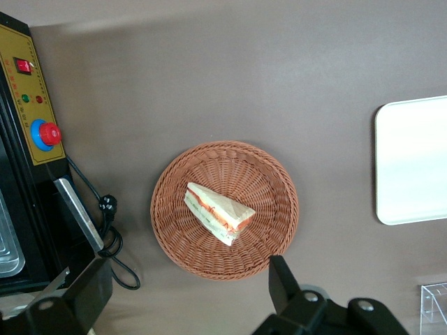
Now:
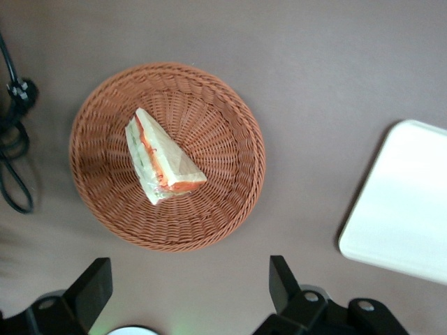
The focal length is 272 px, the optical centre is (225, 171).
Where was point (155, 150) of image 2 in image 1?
[214, 208]
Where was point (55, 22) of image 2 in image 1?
[112, 150]
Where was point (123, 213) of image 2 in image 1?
[205, 260]
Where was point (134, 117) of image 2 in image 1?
[187, 190]
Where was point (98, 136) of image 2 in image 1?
[168, 213]
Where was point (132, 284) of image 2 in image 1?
[231, 313]
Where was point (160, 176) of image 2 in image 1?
[226, 224]
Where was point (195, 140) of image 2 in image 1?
[235, 187]
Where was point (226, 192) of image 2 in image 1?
[273, 214]
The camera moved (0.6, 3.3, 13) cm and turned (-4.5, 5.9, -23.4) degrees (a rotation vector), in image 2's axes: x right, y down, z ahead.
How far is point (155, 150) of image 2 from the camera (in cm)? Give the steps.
In image 1: (214, 208)
Lens distortion: small
Corrected for the turn = (214, 208) rotated by (4.5, -5.9, 23.4) degrees = (177, 174)
Shift in y = 174 - 150 = 24 px
Pixels from centre = 174 - 171 = 3 px
Depth = (focal length × move down - pixels from centre × move ahead) / shift = (272 × 3.3 - 3 × 13) / 24 = (897.6 - 39) / 24 = 858.6 / 24 = 35.8 cm
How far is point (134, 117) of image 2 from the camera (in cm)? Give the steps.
In image 1: (187, 190)
Lens distortion: small
Corrected for the turn = (187, 190) rotated by (4.5, -5.9, 23.4) degrees = (158, 147)
Shift in y = 147 - 117 = 30 px
Pixels from centre = 147 - 171 = -24 px
Depth = (focal length × move down - pixels from centre × move ahead) / shift = (272 × 3.3 - (-24) × 13) / 30 = (897.6 - (-312)) / 30 = 1209.6 / 30 = 40.3 cm
